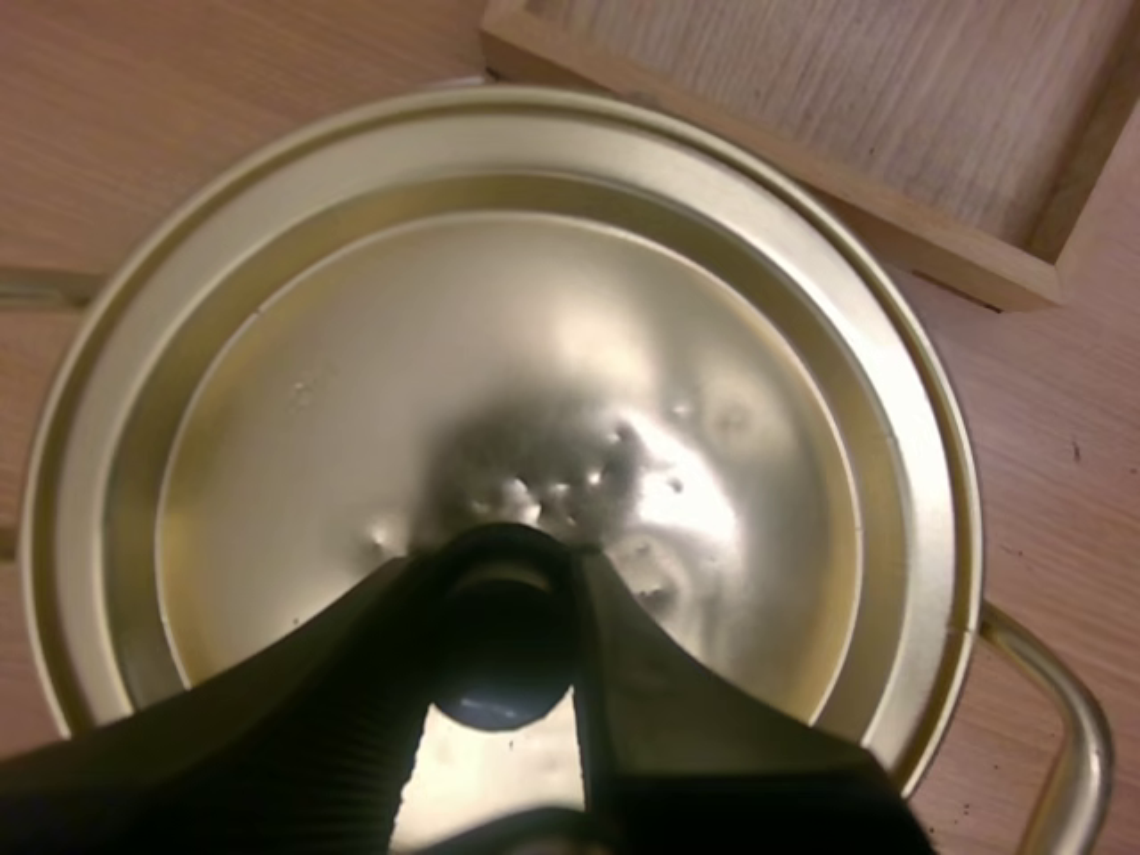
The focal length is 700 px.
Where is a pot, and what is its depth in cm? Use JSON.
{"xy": [456, 310], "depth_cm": 13.4}
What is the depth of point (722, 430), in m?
0.138
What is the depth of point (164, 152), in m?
0.180
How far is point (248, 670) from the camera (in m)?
0.081
